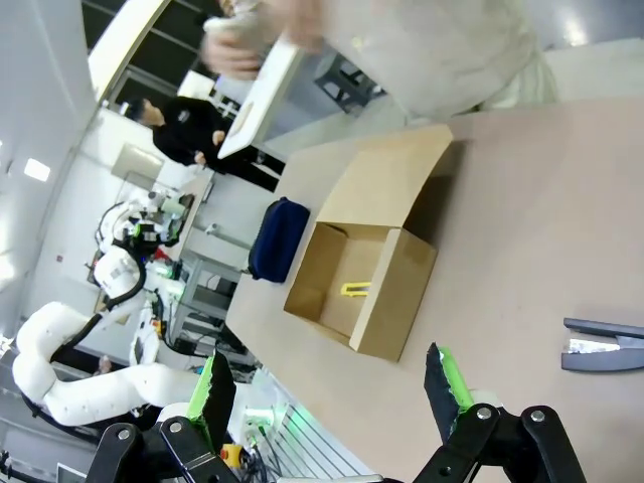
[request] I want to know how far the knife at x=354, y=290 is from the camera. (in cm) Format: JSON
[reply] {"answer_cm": 66.5}
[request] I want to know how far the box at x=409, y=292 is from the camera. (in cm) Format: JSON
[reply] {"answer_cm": 51.6}
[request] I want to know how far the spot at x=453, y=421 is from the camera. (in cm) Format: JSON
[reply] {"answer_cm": 11.0}
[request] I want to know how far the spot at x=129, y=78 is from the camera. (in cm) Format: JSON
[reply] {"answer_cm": 507.2}
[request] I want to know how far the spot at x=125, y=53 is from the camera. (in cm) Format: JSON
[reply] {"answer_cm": 484.0}
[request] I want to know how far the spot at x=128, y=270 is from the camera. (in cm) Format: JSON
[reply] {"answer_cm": 90.0}
